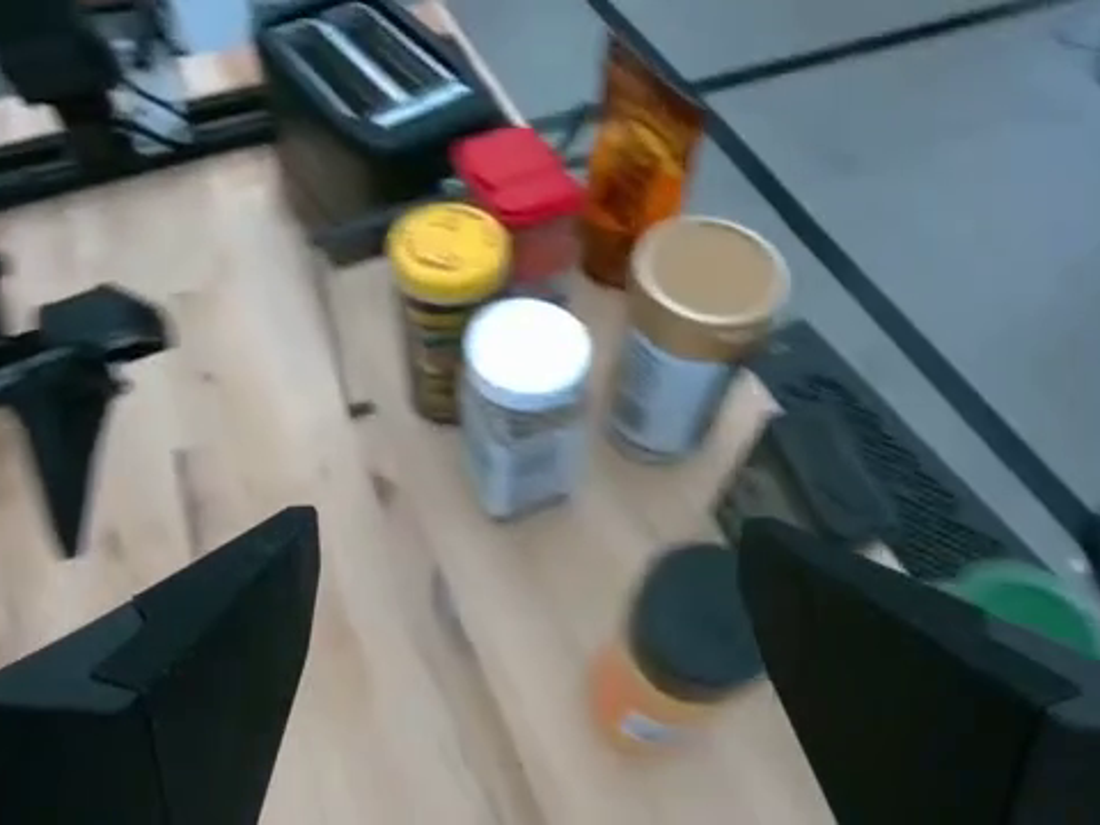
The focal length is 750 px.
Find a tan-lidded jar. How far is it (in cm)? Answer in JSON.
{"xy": [706, 278], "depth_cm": 29.1}
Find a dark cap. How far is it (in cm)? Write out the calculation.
Pixel: (693, 638)
Opposite edges: (672, 551), (706, 696)
Apparent span = sqrt((706 - 672)**2 + (696 - 551)**2) = 149 px
True span ~ 4.2 cm
Distance from the camera = focal length * true span / apparent span = 750 * 4.2 / 149 = 21.1 cm
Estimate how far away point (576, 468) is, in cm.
33.9
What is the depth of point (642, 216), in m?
0.393
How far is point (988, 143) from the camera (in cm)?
185.9
